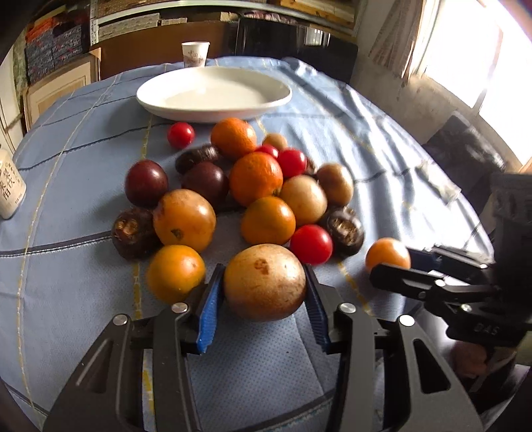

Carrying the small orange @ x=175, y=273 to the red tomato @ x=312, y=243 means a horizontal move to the right in the frame.
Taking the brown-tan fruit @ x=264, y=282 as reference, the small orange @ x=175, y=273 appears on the left side in the photo.
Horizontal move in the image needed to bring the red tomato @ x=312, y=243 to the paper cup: left.
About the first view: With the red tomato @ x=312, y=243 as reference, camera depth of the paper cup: farther.
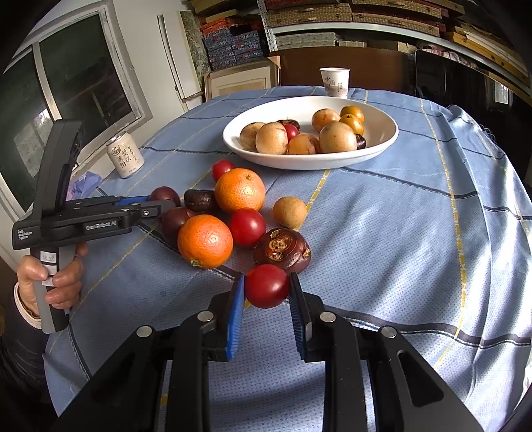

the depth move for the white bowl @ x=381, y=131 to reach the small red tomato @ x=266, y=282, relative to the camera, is closer
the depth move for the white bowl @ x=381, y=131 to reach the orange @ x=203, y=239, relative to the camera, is closer
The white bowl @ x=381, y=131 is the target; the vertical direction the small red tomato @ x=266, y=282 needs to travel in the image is up.
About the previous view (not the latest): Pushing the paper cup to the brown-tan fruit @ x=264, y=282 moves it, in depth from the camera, closer
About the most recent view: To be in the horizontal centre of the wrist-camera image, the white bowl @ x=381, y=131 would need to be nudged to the left.
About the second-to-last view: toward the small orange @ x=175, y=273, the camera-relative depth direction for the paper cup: closer
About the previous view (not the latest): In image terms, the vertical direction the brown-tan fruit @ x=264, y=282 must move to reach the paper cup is up.
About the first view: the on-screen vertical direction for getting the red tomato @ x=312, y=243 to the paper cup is up
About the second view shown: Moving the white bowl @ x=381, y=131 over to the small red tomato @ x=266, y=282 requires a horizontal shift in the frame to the left.
